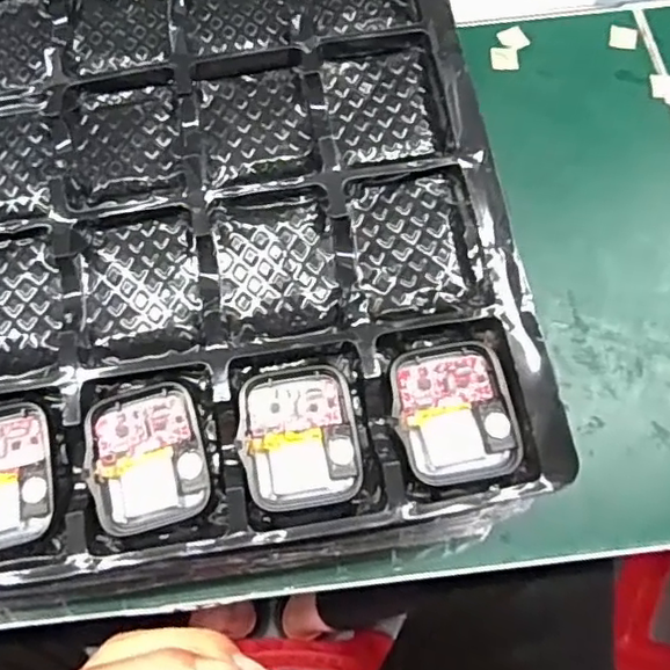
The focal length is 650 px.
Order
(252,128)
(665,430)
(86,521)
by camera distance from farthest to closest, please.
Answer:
1. (665,430)
2. (252,128)
3. (86,521)

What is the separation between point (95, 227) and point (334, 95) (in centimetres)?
10.5

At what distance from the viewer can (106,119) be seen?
0.239 meters

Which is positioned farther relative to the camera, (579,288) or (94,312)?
(579,288)

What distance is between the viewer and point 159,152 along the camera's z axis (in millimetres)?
233

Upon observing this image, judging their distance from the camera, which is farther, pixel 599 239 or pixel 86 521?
pixel 599 239

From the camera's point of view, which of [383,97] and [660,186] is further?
[660,186]

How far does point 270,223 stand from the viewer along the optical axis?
0.235 m

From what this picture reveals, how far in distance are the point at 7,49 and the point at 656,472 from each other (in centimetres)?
35.3

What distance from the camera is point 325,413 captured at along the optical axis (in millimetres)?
224

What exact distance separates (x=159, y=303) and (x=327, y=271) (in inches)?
2.42

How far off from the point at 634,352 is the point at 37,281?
28.7cm

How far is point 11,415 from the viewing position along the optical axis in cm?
21.7

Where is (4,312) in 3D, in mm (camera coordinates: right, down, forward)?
(-119, -8, 225)

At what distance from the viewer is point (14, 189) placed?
9.11 inches

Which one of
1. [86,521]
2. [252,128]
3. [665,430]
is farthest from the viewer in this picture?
[665,430]

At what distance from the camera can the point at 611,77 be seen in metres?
0.387

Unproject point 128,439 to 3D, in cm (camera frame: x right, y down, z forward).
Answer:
(-7.0, 3.3, 22.0)

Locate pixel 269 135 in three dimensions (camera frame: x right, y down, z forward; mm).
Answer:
(-25, -76, 236)

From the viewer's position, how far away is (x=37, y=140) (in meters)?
0.236

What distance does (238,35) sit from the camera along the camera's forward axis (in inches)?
9.69

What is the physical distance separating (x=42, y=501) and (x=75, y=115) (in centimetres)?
14.0

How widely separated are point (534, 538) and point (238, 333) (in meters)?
0.182
